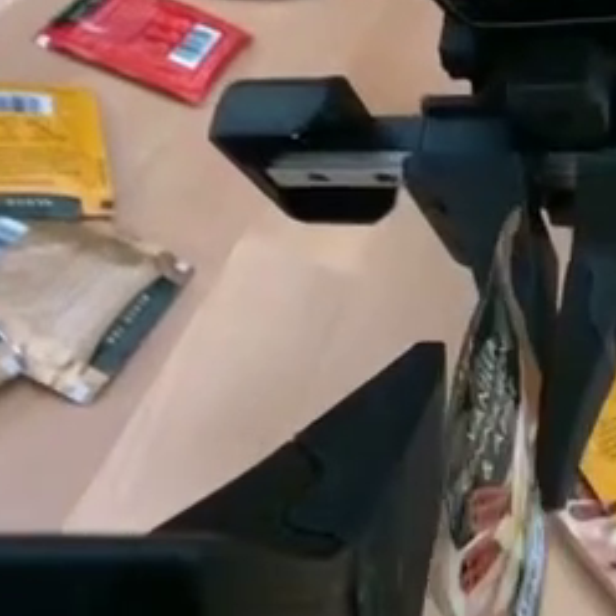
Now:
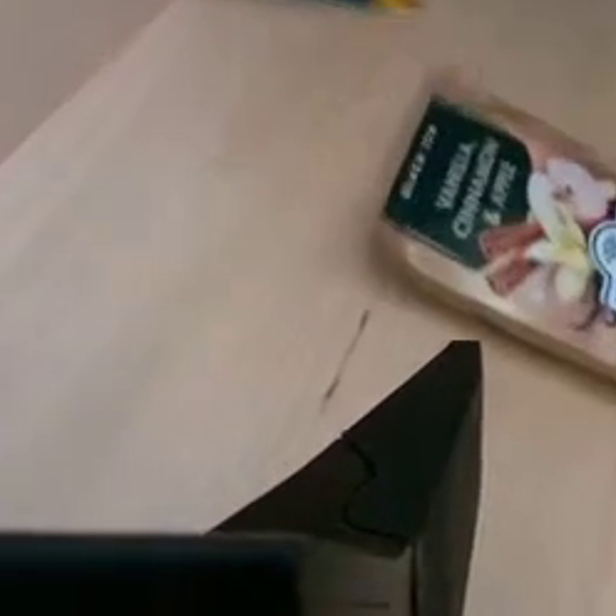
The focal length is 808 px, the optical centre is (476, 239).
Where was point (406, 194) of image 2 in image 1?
hidden
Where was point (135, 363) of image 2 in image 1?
out of view
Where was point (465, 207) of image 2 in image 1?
hidden
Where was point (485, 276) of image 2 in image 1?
hidden
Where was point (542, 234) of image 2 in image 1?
hidden
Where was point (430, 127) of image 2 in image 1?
hidden
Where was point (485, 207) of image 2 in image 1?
hidden
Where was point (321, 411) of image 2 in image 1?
out of view
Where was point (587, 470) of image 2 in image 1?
out of view
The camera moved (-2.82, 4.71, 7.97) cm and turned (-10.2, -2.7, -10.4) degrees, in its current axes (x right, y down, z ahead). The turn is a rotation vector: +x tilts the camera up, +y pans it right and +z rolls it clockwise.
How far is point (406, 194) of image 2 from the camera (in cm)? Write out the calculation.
Match in image 1: hidden, so can't triangulate
Estimated depth ≈ 18.2 cm
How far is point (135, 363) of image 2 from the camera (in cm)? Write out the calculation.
Match in image 1: out of view, so can't triangulate
Estimated depth ≈ 14.2 cm
